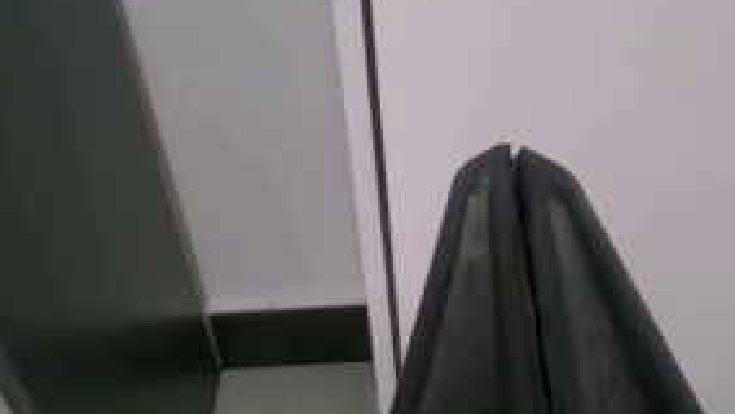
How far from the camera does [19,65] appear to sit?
1.375ft

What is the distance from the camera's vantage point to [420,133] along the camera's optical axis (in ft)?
1.007

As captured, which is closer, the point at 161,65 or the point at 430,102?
the point at 430,102

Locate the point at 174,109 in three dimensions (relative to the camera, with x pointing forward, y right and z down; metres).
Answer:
(0.604, -0.132, -0.068)

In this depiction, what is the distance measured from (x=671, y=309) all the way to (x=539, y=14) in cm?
16.1

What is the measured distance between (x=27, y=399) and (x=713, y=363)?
0.324 metres

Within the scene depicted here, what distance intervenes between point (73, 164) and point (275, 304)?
273 mm

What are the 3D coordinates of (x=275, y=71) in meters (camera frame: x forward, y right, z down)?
(0.582, -0.060, -0.092)

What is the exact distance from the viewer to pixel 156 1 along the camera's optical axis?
1.821ft

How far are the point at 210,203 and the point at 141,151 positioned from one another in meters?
0.083

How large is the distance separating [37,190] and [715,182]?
1.043 feet

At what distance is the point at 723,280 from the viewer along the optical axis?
1.151 ft

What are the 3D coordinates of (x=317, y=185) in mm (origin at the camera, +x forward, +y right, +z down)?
(640, -35, -16)

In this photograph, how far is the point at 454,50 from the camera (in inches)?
11.18

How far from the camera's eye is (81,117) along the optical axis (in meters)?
0.488

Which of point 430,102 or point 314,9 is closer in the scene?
point 430,102

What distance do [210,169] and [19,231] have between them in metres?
0.232

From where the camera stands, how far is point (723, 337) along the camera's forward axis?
37.4 cm

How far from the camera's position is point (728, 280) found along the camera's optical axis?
1.151 feet

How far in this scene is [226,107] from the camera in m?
0.601
